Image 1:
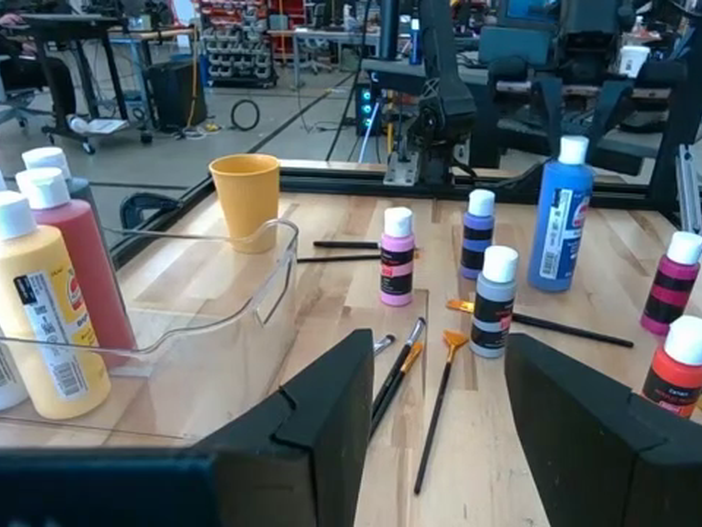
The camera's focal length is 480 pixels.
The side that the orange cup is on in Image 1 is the left.
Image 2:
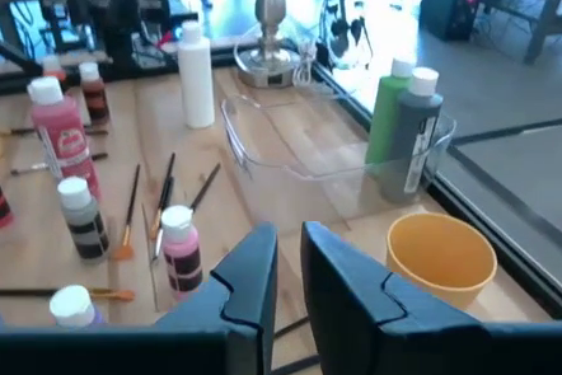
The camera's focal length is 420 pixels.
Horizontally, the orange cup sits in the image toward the right.
